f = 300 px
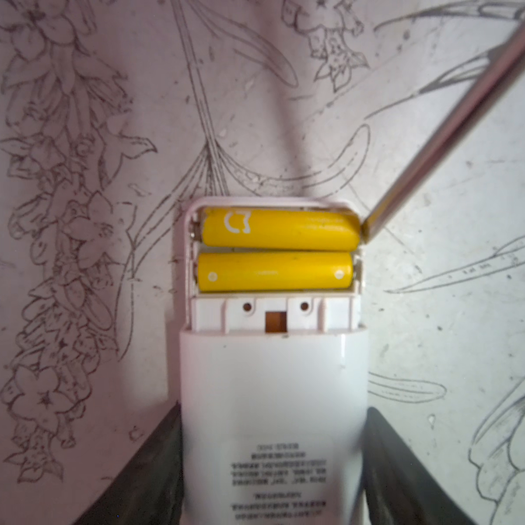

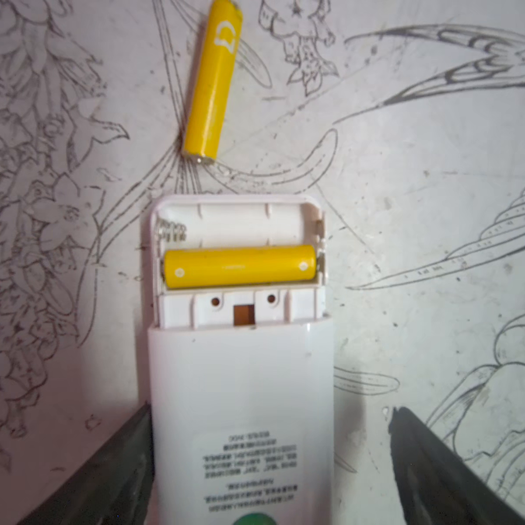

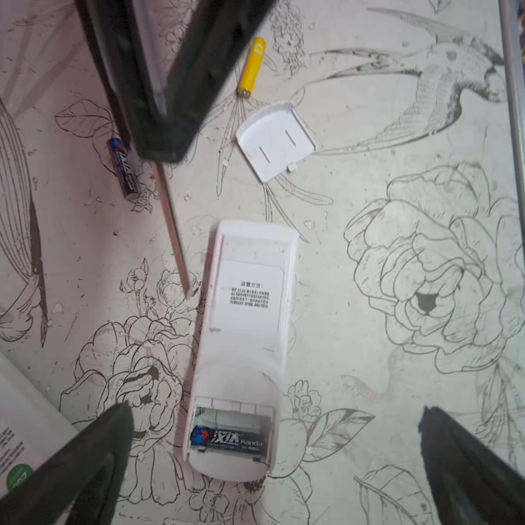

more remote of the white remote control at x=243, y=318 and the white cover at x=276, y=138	white cover
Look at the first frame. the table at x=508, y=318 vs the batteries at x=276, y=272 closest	batteries
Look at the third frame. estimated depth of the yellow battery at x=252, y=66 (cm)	22.2
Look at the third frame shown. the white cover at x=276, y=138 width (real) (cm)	5.1
